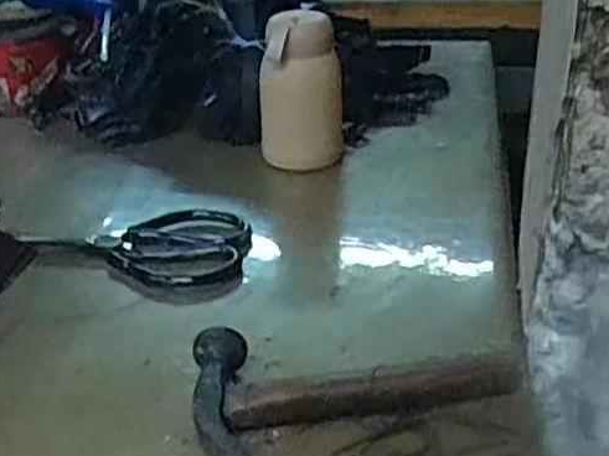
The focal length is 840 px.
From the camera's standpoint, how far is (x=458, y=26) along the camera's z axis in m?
1.109

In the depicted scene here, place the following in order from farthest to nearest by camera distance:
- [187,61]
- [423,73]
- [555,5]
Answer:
[423,73] → [187,61] → [555,5]

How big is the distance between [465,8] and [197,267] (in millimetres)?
671

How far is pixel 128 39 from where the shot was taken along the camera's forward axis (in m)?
0.929

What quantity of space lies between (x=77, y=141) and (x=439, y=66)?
0.441 m

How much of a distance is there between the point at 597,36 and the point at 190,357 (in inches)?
12.14

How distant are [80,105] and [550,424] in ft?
2.019

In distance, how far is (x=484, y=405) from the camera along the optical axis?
487 millimetres

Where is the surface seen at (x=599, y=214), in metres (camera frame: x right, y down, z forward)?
(0.144, -0.006, 0.409)

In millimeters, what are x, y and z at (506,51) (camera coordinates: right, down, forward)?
(317, -278, 1310)

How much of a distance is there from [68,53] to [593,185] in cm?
71.9

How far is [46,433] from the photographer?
0.487 m

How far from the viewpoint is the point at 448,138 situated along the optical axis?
83.0cm

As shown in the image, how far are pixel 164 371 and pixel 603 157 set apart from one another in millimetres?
295

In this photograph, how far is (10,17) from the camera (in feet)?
3.102

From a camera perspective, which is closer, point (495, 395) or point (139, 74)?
point (495, 395)

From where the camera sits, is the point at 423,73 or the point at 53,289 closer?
the point at 53,289

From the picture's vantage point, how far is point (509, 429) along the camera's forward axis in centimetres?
47.8

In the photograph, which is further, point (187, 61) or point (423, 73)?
point (423, 73)

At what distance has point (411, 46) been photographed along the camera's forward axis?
3.368ft

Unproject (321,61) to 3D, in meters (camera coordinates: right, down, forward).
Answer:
(0.016, -0.153, 0.764)

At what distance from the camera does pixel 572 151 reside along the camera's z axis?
1.304ft

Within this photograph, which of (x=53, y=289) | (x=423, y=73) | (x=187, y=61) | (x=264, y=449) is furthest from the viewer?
(x=423, y=73)
